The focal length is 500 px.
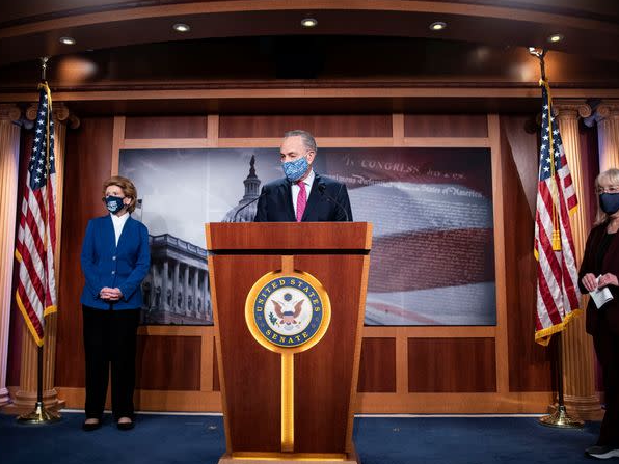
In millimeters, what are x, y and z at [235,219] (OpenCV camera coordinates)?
(-655, -110, 4392)

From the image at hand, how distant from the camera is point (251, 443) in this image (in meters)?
2.08

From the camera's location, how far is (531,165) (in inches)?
178

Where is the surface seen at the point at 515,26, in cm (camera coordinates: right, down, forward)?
(152, -151, 370)

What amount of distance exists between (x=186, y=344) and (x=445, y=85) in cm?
313

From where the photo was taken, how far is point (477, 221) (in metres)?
4.42

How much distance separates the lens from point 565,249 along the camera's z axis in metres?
3.87

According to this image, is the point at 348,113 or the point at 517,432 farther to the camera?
the point at 348,113

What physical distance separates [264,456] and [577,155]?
145 inches

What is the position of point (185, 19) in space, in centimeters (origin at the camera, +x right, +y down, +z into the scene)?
(-90, -155, 361)

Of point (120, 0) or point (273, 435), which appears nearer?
point (273, 435)

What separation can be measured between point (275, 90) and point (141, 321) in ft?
7.60

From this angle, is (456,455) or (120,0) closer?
(456,455)

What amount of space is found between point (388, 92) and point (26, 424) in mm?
3847

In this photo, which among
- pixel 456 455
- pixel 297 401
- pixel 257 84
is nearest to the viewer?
pixel 297 401

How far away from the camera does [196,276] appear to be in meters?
4.36

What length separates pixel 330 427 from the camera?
6.73 ft

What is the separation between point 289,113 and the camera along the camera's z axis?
4.59 meters

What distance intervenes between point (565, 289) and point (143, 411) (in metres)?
3.54

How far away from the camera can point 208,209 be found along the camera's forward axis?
4422 millimetres

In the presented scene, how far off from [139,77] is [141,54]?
0.23 meters

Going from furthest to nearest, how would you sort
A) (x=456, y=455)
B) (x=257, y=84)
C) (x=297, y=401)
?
1. (x=257, y=84)
2. (x=456, y=455)
3. (x=297, y=401)

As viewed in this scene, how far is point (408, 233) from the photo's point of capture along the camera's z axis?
4379mm
